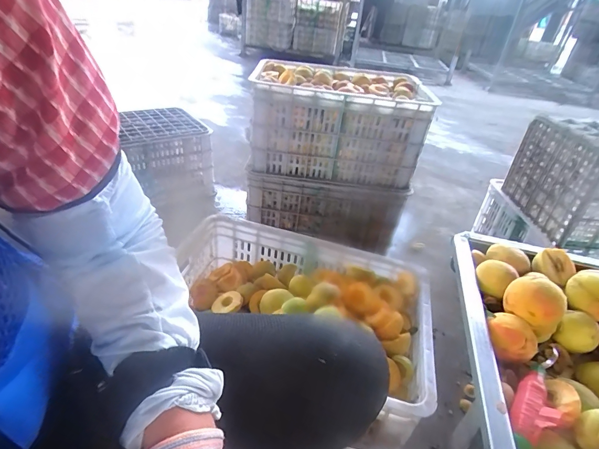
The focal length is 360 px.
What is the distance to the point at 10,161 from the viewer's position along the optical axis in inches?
8.18

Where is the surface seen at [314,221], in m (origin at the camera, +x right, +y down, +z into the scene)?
(0.051, -0.010, 1.175)

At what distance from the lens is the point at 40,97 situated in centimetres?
19.4

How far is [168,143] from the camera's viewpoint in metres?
1.347

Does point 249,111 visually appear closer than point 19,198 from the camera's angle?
No

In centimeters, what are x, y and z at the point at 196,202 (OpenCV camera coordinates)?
(-43.5, -9.4, 150.5)

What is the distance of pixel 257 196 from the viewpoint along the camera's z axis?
114.2cm

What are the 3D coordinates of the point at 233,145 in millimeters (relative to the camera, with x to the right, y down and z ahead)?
(-378, -453, 2040)

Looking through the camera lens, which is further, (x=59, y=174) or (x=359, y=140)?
(x=359, y=140)

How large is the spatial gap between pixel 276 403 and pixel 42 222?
266mm

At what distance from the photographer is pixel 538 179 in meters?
1.078

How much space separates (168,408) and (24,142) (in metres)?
0.192

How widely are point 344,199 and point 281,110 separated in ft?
1.089

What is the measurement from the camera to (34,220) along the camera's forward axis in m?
0.260

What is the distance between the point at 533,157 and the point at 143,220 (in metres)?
1.173

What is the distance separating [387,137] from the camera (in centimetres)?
104.9

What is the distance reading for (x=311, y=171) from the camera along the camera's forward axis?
110.8cm

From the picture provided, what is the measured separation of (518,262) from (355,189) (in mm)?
624

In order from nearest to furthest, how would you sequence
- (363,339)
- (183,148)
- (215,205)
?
(363,339) < (183,148) < (215,205)

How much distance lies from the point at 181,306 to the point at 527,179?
45.93 inches

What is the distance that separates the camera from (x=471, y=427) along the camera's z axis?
0.446 m

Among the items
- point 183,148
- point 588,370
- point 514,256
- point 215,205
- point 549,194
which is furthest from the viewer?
point 215,205

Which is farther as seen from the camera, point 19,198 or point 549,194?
point 549,194
